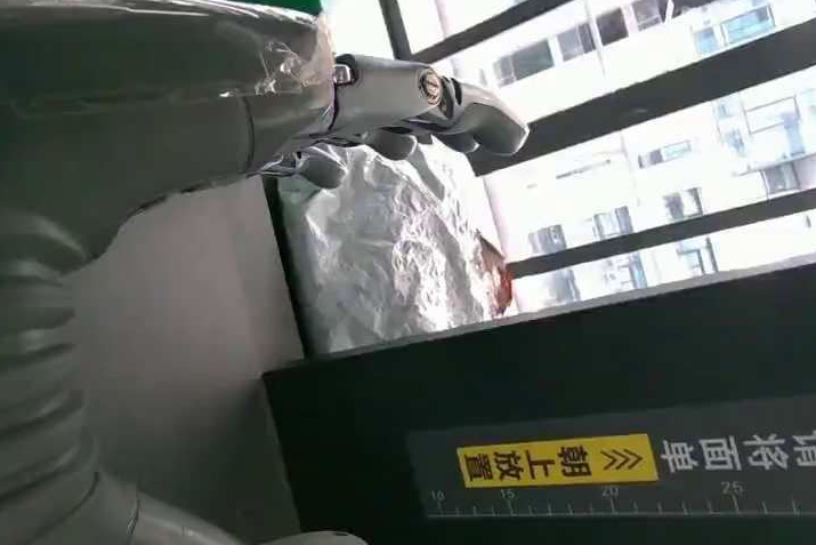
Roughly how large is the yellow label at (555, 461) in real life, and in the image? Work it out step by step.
True size ≈ 9.7 cm
Opposite edges: (460, 466), (654, 457)
Size in pixels = sqrt((654 - 460)^2 + (466 - 457)^2) = 194 px
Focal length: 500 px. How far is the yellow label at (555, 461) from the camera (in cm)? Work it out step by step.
Depth = focal length * true size / size in pixels = 500 * 9.7 / 194 = 25.0 cm
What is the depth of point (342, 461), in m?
0.304
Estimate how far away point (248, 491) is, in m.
0.294
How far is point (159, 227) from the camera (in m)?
0.283
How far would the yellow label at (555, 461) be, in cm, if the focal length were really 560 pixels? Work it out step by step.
Depth = focal length * true size / size in pixels = 560 * 9.7 / 194 = 28.0 cm
